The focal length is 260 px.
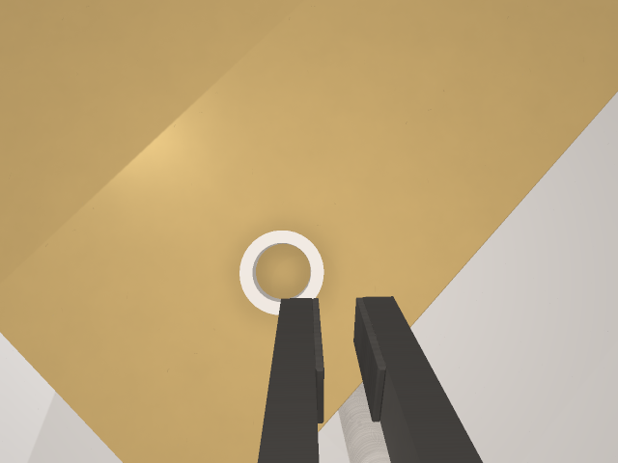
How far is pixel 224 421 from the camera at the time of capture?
343 millimetres

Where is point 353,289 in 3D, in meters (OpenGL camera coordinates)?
(0.062, -0.081, -0.363)

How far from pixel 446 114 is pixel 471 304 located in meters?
1.197

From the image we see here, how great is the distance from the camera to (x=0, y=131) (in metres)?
0.373

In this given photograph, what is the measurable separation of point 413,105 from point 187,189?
35.2cm

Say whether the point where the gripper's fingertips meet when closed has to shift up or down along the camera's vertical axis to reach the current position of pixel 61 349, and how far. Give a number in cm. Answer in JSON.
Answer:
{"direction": "down", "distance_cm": 12.6}

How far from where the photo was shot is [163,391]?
1.133 ft

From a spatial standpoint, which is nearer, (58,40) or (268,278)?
(268,278)

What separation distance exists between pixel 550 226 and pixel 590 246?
0.722 ft

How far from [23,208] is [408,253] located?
21.26 inches

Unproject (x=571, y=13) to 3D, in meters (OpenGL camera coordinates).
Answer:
(0.410, 0.342, -0.411)

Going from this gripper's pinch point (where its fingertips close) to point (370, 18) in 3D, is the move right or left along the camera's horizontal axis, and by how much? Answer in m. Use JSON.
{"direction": "right", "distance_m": 0.084}

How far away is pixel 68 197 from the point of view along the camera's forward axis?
0.367 m

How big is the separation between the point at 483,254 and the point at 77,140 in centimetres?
154.0

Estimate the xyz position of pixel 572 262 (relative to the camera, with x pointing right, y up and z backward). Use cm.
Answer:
(131.9, -15.7, -131.5)

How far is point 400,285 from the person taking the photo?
365 mm

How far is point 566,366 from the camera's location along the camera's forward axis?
1266mm

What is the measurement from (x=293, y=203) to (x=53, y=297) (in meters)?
0.347

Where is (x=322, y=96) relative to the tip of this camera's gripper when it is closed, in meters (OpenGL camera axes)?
(0.010, 0.231, -0.297)

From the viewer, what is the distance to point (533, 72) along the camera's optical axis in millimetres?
400

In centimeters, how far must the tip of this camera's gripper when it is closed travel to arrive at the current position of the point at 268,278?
28.0

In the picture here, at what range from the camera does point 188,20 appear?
1.298 ft

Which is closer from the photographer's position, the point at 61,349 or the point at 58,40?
the point at 61,349

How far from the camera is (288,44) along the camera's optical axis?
1.297 ft

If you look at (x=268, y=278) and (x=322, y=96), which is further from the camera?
(x=322, y=96)
